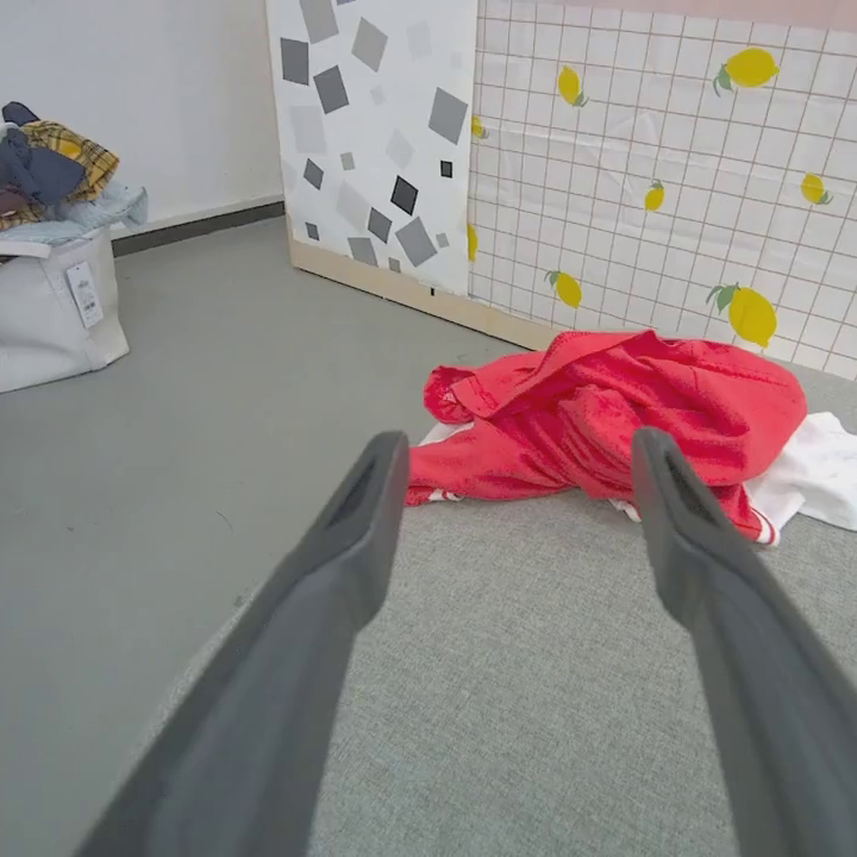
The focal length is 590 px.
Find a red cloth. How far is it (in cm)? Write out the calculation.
Pixel: (554, 406)
Opposite edges: (602, 496), (618, 334)
Span in pixels = √((618 - 602)² + (496 - 334)²) = 163 px
True span ≈ 8.9 cm
Distance from the camera = focal length × true span / span in pixels = 590 × 8.9 / 163 = 32.2 cm
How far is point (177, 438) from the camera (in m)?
0.970
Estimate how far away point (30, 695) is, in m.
0.595
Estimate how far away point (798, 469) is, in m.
0.324
